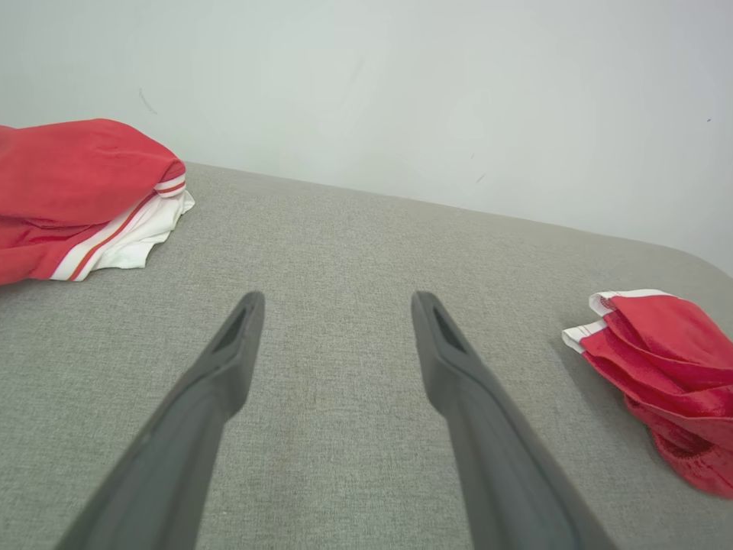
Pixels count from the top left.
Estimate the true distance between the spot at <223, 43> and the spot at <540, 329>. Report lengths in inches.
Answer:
20.8 inches
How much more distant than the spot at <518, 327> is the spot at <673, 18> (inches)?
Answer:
9.4 inches
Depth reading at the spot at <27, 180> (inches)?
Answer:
8.6 inches
